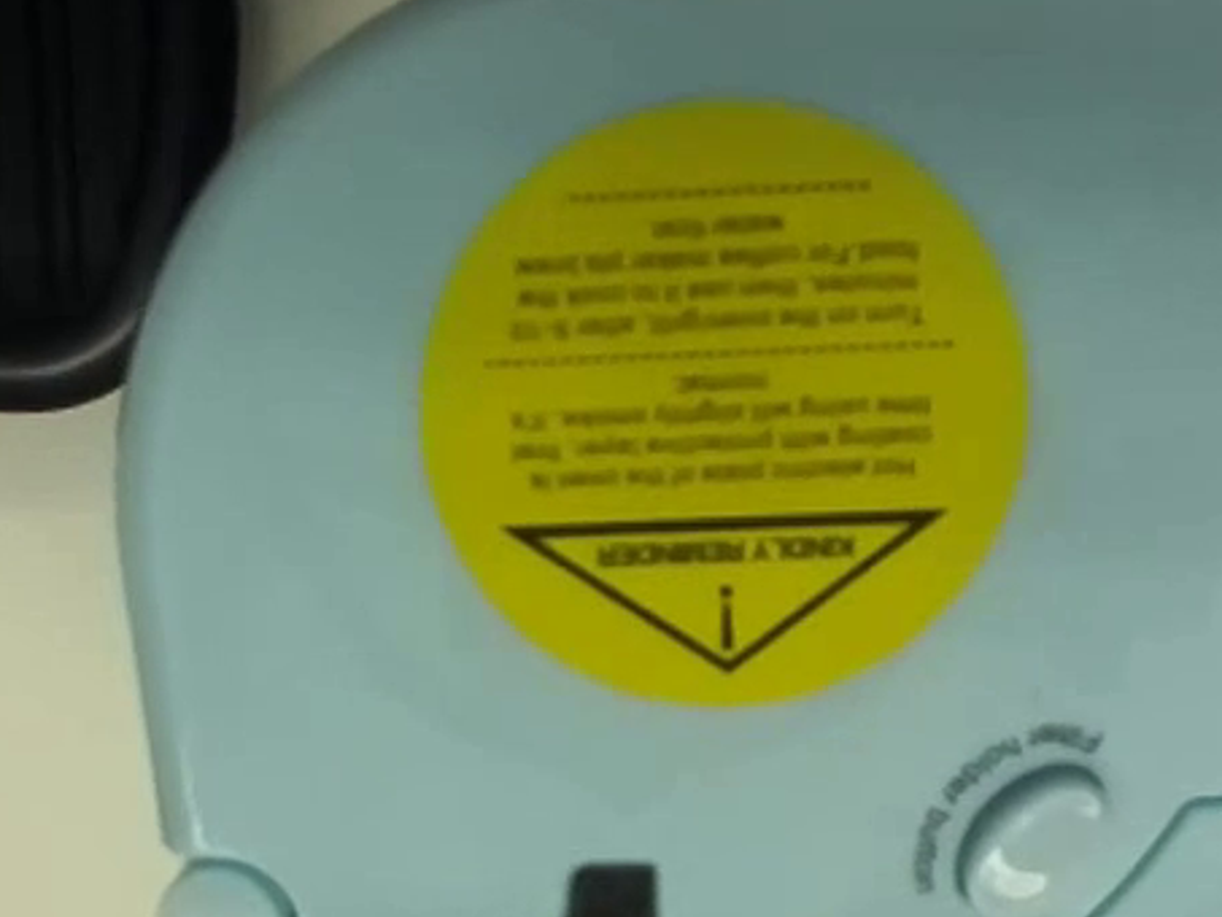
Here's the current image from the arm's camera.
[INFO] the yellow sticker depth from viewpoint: 8 in
